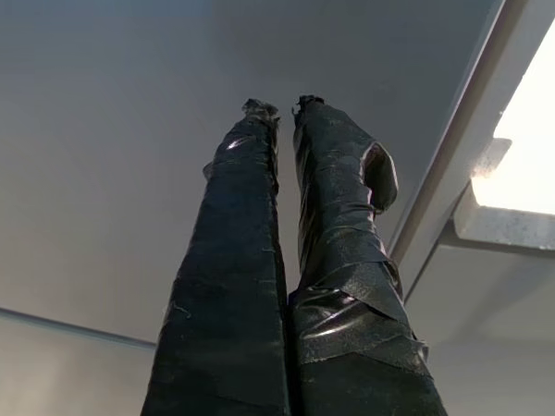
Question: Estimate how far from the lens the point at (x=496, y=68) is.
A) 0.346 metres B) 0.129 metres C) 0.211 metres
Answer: A)

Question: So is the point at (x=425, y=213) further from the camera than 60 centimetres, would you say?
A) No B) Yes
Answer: A)

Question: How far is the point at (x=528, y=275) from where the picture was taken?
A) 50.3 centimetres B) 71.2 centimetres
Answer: A)

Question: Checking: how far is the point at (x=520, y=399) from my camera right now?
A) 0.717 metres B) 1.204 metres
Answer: A)

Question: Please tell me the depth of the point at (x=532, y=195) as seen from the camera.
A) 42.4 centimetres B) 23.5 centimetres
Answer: A)

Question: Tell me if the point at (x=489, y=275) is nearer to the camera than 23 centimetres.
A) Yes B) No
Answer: B)

